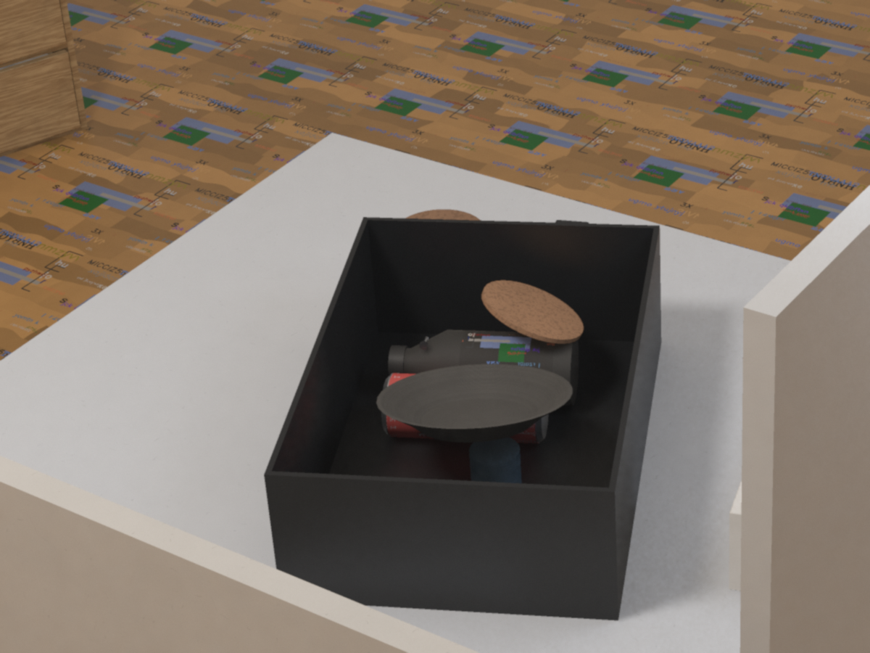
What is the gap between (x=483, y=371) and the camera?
1.868m

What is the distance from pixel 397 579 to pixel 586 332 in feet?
1.276

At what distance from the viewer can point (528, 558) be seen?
1667 millimetres

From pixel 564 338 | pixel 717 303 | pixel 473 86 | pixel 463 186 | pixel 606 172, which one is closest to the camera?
pixel 564 338

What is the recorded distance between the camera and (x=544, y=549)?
65.36 inches

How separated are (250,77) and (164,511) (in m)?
2.167

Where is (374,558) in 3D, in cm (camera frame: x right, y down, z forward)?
(-4.5, 17.4, 169.2)

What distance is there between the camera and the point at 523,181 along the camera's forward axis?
354.7 centimetres

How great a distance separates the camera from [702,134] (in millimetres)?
3637

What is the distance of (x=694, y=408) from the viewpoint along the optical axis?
1.910 meters

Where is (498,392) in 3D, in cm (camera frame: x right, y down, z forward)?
(5.2, 5.4, 185.0)

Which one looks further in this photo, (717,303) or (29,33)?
(29,33)

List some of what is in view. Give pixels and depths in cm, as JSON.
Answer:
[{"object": "coaster", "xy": [532, 312], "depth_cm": 190.1}, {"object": "plate", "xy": [475, 400], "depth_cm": 184.4}]

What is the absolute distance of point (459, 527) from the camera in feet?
5.455

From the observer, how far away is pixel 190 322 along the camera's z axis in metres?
2.078

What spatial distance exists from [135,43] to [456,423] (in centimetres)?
241.4

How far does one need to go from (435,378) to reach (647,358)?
17.5cm

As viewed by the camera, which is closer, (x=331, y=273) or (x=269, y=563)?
(x=269, y=563)
